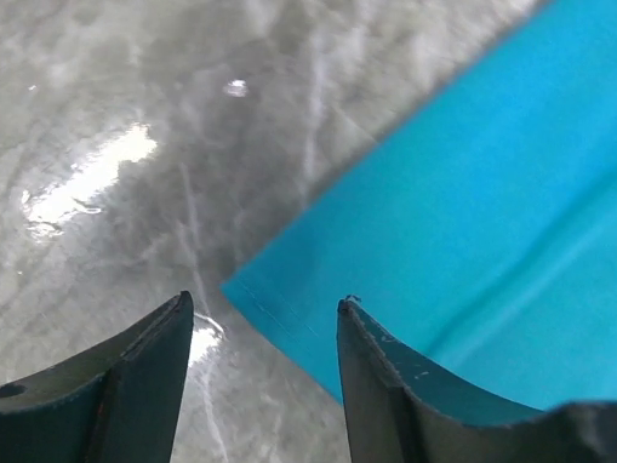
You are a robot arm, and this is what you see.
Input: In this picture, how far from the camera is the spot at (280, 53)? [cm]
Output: 17.7 cm
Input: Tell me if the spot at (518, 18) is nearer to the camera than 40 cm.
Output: yes
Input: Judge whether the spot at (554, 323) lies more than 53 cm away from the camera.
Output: no
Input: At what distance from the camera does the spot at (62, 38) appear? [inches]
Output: 6.2 in
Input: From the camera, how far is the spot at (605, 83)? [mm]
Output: 207 mm
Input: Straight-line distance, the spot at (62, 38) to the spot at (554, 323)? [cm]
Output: 24.0 cm
